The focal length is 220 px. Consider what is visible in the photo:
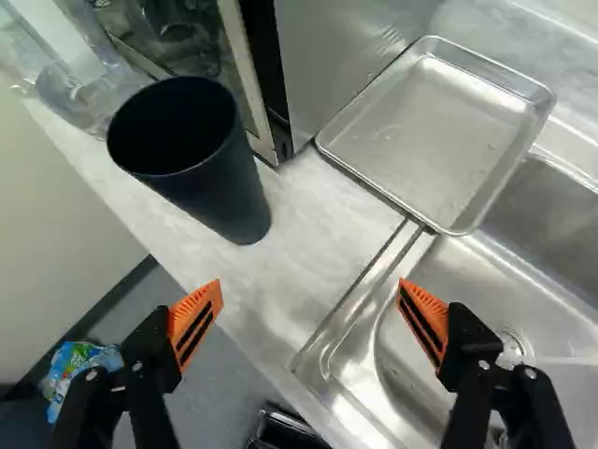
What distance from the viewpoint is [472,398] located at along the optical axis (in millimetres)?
89

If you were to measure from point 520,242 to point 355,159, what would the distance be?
385 mm

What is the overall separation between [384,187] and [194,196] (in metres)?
0.241

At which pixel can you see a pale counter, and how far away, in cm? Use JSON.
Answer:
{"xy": [308, 220], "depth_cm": 29.8}

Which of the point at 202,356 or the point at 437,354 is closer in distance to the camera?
the point at 437,354

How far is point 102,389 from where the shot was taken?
0.096 meters

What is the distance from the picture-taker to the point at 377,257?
278 millimetres

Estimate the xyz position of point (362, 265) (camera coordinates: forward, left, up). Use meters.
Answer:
(0.275, -0.067, -0.039)

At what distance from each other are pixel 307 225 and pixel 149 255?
115.2 cm

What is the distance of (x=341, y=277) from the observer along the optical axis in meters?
0.271

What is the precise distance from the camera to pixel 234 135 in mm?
144

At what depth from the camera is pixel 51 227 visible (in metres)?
0.704

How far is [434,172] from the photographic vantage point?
312mm

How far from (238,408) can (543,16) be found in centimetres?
137.2

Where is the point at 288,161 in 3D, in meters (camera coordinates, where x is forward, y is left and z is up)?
(0.331, 0.029, 0.107)

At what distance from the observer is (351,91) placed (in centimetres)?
31.1

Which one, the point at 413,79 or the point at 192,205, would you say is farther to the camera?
the point at 413,79

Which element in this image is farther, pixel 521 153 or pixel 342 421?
pixel 521 153
